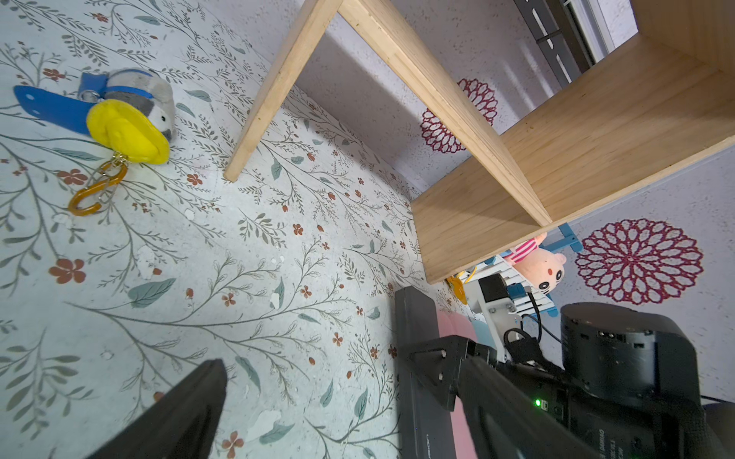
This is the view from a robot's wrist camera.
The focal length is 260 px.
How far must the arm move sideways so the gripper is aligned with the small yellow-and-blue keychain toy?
I need to move sideways to line up with the small yellow-and-blue keychain toy, and the move is 191 mm to the left.
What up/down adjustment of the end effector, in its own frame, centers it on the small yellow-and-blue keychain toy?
In the end effector's frame, the small yellow-and-blue keychain toy's up/down displacement from the approach line is 74 mm up.
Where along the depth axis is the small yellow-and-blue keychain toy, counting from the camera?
The distance between the lens and the small yellow-and-blue keychain toy is 215 mm.
